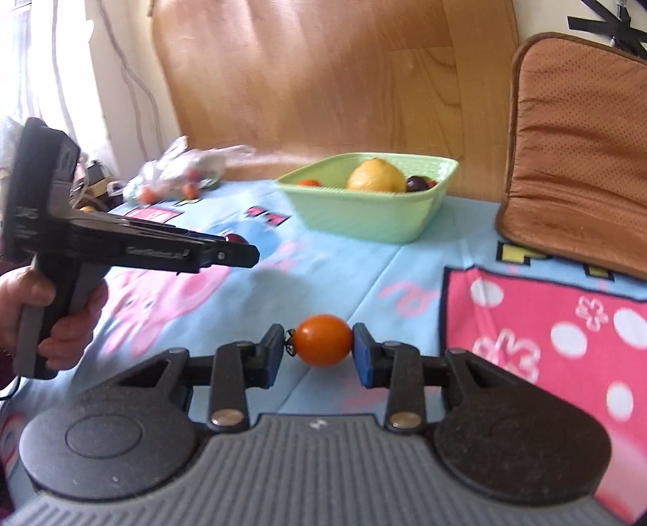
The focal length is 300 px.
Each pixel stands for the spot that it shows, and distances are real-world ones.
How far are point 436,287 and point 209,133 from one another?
24.61 inches

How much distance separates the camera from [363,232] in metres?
0.272

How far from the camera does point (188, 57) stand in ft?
1.701

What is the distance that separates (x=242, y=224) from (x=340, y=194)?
15.7 cm

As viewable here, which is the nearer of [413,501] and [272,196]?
[413,501]

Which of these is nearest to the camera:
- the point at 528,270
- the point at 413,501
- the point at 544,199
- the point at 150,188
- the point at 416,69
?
the point at 413,501

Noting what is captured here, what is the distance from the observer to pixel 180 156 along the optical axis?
1.699 feet

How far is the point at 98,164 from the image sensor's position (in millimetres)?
658

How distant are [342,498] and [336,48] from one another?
0.468m

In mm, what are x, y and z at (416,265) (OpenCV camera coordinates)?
(80, 4, 231)

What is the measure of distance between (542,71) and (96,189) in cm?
96.3

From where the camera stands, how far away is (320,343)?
0.127 m

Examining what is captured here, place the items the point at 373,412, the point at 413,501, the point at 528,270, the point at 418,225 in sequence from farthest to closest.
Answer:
the point at 418,225 → the point at 528,270 → the point at 373,412 → the point at 413,501

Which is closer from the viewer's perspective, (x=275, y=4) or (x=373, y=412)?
(x=373, y=412)

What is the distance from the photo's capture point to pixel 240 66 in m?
0.470

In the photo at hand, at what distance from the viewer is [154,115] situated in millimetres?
706

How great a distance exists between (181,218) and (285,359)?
334 millimetres

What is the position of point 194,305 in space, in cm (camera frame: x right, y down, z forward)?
(-10.1, 3.8, 23.5)

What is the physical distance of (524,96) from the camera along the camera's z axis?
10.05 inches

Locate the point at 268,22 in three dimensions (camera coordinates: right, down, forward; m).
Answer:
(-0.079, -0.393, 0.382)

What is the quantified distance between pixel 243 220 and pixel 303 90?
0.802 feet

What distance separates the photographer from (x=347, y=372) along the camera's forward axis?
0.158 m

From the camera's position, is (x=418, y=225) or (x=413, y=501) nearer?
(x=413, y=501)
